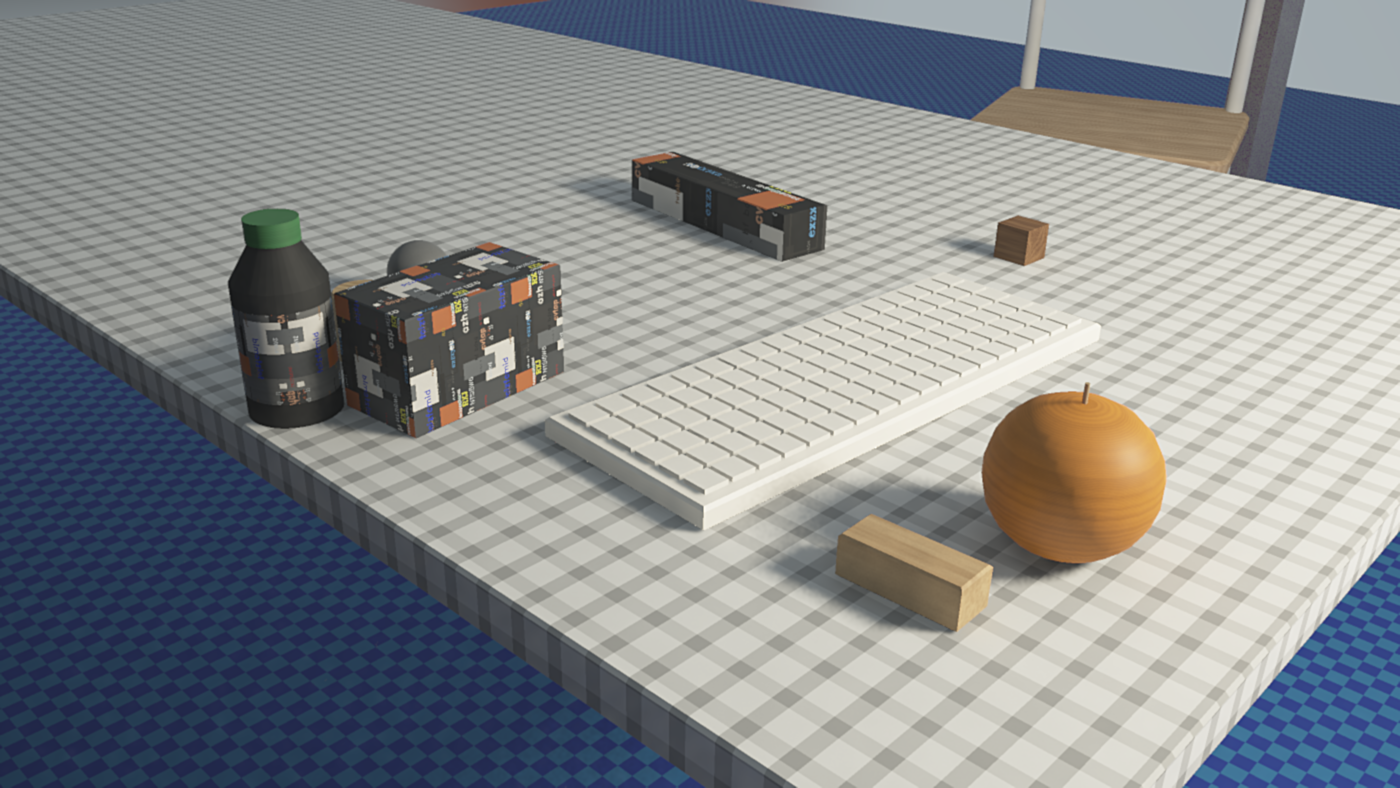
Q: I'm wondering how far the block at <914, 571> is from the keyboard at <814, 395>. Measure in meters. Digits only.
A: 0.188
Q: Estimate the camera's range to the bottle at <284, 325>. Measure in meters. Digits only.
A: 0.677
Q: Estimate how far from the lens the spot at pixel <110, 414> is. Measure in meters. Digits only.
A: 2.129
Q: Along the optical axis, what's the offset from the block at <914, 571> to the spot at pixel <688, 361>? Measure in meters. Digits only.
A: 0.247
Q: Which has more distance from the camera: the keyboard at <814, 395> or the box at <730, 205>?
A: box
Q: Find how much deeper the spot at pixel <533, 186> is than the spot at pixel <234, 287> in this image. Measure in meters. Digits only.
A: 0.457
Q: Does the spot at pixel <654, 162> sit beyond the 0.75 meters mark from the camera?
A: yes
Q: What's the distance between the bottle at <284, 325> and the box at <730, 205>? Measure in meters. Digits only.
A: 0.417
